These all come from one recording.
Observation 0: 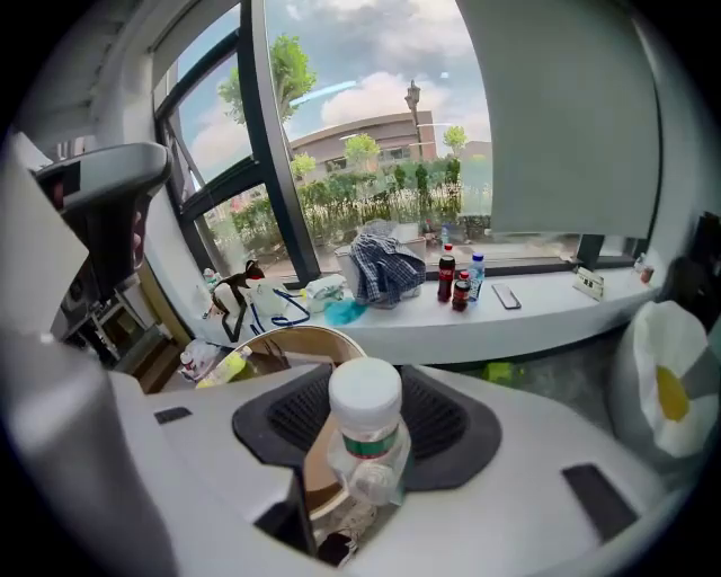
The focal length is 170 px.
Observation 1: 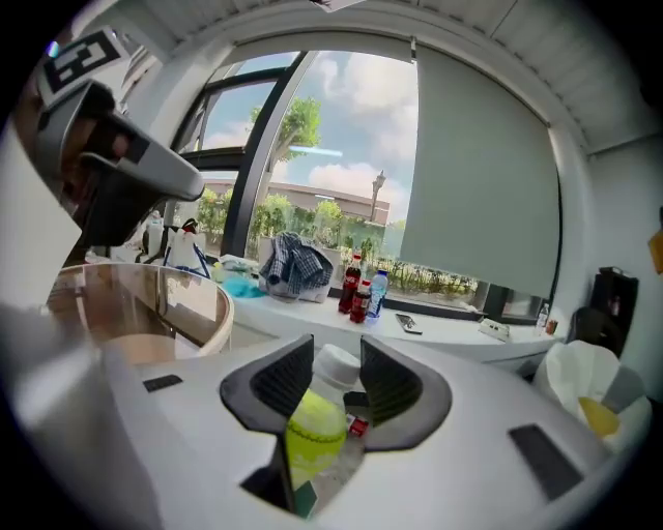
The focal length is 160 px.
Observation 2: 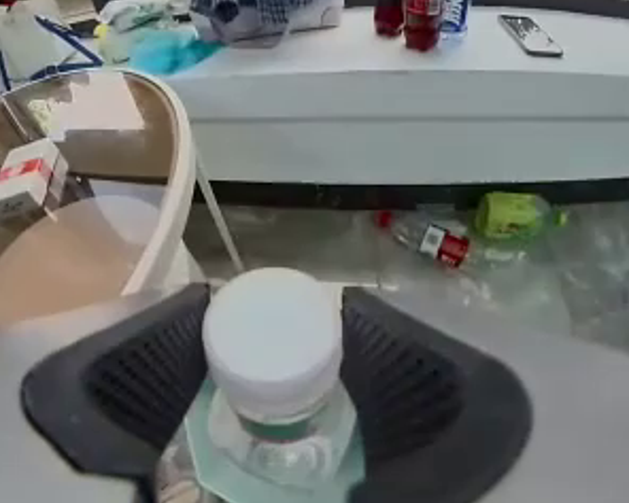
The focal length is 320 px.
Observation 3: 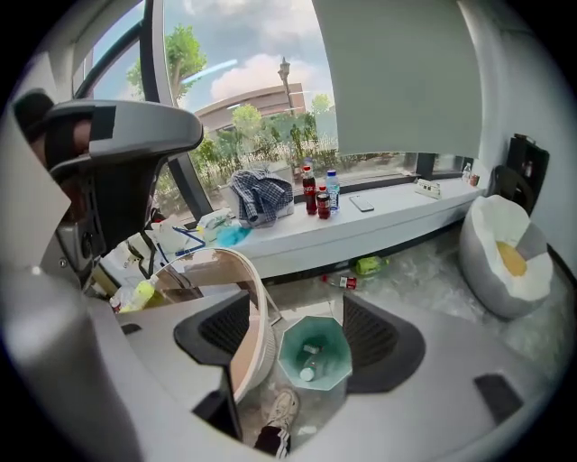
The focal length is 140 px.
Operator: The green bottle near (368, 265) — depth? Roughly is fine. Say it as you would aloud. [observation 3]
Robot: seventy centimetres
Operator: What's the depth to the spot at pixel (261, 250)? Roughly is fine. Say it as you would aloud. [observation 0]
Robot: ninety-eight centimetres
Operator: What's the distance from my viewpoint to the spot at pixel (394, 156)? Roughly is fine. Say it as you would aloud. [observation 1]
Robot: sixty-nine centimetres
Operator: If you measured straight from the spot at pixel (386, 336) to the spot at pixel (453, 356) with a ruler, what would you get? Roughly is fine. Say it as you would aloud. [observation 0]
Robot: thirty-one centimetres
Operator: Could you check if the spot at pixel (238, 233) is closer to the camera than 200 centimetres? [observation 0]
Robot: yes
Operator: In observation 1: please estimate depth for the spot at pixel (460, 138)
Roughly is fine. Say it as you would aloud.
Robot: fifty-eight centimetres
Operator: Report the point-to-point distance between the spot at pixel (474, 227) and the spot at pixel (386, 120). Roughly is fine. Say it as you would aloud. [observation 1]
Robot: seventy-three centimetres
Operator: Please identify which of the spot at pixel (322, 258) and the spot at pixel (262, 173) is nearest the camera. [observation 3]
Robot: the spot at pixel (262, 173)
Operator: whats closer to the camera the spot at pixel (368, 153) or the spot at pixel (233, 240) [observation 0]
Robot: the spot at pixel (368, 153)
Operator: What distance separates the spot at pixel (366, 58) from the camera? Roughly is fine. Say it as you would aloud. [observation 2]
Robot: forty-four centimetres
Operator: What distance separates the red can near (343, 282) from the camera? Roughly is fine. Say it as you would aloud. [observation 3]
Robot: sixty-nine centimetres
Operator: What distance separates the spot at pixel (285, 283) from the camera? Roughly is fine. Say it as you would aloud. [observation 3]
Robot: seventy-eight centimetres
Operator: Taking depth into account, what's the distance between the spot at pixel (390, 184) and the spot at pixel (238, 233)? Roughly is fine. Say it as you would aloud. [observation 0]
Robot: ninety-eight centimetres
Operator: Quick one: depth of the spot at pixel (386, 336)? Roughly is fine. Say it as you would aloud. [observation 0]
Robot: sixty-two centimetres
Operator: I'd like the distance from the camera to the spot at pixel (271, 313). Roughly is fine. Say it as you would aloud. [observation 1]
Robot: forty-seven centimetres
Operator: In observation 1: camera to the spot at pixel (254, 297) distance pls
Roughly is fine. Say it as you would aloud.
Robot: fifty-four centimetres
